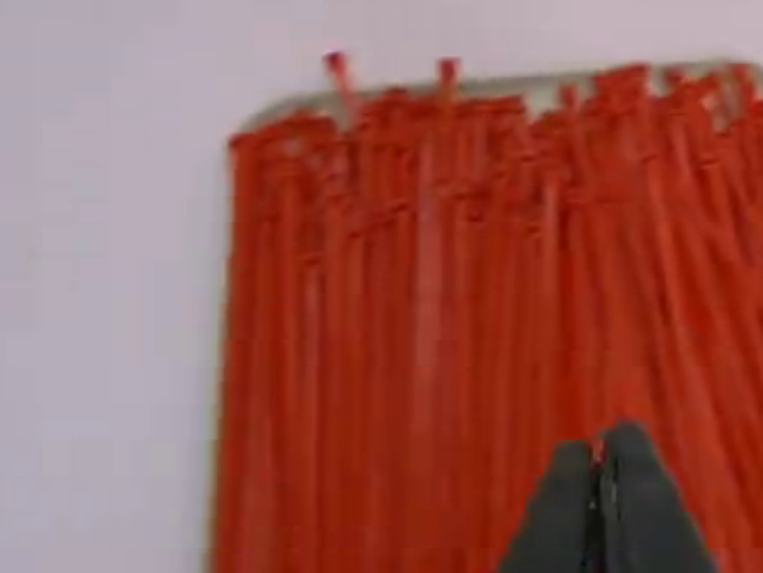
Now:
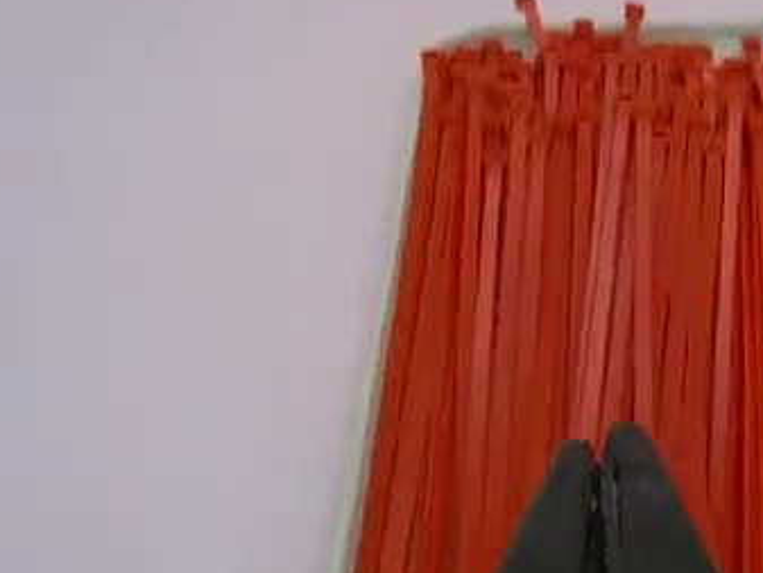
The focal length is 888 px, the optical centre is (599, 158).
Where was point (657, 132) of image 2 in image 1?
[475, 217]
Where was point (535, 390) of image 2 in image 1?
[365, 525]
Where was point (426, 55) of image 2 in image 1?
[234, 142]
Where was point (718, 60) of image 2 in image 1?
[534, 115]
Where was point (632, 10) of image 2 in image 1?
[446, 68]
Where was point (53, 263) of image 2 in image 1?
out of view
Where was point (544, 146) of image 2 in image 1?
[362, 241]
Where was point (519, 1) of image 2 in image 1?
[328, 62]
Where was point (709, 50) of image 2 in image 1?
[525, 106]
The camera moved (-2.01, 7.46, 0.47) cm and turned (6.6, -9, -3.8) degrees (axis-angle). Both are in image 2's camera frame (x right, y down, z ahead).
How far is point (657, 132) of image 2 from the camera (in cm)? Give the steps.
In image 1: (475, 217)
Lens distortion: small
With the camera's turn undone = (475, 217) rotated by (-6.6, 9, 3.8) degrees = (608, 316)
Disparity in y = 316 - 132 = 184 px
Pixels from centre = 316 - 158 = 158 px
Depth = (focal length * move down - pixels from centre * move ahead) / disparity = (888 * 7.46 - 158 * 0.47) / 184 = (6624.48 - 74.26) / 184 = 6550.22 / 184 = 35.6 cm
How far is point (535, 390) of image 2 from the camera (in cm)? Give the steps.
In image 1: (365, 525)
Lens distortion: small
With the camera's turn undone = (365, 525) rotated by (-6.6, 9, 3.8) degrees = (473, 625)
Disparity in y = 625 - 390 = 235 px
Pixels from centre = 625 - 158 = 467 px
Depth = (focal length * move down - pixels from centre * move ahead) / disparity = (888 * 7.46 - 467 * 0.47) / 235 = (6624.48 - 219.49) / 235 = 6404.99 / 235 = 27.3 cm
